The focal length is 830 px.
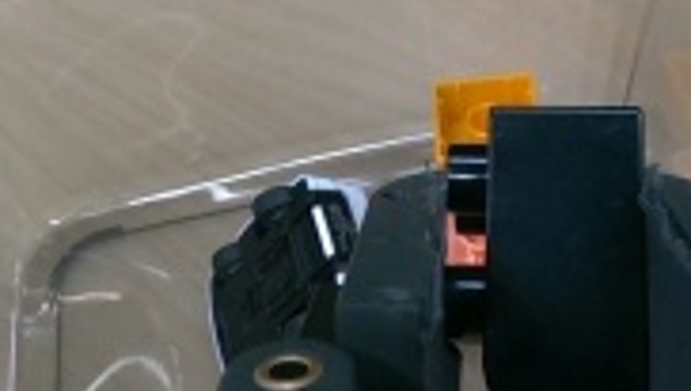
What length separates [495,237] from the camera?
100 millimetres

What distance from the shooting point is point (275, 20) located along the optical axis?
0.782 ft

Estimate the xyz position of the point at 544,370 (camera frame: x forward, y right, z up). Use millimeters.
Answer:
(96, 24, -21)

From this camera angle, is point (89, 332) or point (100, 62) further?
point (89, 332)

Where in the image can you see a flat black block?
[571, 301]

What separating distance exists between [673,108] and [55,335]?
0.201m

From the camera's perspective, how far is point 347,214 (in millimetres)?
213

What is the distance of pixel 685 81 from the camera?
7.16 inches

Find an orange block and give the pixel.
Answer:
(484, 111)

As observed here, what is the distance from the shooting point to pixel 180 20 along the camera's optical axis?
0.234m

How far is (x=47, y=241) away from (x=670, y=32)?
212mm

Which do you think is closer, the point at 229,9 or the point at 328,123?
the point at 229,9

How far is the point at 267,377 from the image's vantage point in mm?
74

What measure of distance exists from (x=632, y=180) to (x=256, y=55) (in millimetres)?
167

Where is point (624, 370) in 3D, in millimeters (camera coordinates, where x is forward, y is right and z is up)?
(94, 33, -21)

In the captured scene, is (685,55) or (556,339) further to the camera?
(685,55)

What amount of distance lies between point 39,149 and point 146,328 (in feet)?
0.210

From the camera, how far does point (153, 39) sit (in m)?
0.239

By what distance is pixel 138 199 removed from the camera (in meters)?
0.292
